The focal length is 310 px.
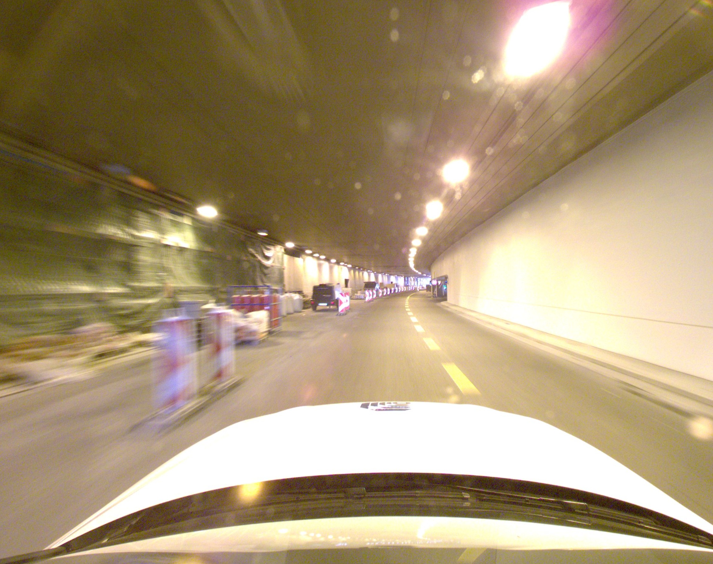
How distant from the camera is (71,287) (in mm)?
7667

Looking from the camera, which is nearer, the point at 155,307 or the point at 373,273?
the point at 155,307

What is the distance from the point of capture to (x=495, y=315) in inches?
500

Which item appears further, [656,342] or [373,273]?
[373,273]

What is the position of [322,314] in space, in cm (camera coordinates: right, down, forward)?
(-180, 179, 1764)

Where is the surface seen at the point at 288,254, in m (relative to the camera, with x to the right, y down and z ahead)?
(-5.30, -2.18, 25.21)

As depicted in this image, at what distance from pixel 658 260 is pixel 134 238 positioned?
12.3m

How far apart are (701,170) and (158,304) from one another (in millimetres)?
12765

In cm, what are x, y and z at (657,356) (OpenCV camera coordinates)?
(512, 124, 482)

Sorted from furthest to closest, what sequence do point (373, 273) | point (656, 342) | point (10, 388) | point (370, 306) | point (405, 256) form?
point (373, 273)
point (405, 256)
point (370, 306)
point (10, 388)
point (656, 342)

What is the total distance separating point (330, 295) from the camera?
19468mm

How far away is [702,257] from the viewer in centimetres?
407

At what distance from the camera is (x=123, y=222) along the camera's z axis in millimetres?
9121

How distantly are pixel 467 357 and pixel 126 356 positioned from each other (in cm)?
775

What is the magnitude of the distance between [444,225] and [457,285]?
23.3ft

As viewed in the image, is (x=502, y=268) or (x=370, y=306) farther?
(x=370, y=306)

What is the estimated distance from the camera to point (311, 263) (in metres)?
27.9

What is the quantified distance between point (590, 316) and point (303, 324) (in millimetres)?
9782

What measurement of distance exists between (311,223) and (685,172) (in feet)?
40.3

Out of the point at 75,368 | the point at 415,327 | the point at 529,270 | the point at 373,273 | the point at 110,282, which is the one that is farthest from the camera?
the point at 373,273

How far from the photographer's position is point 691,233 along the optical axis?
422cm

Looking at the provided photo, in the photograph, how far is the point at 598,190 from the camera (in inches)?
243

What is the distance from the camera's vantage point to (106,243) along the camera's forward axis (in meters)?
8.49
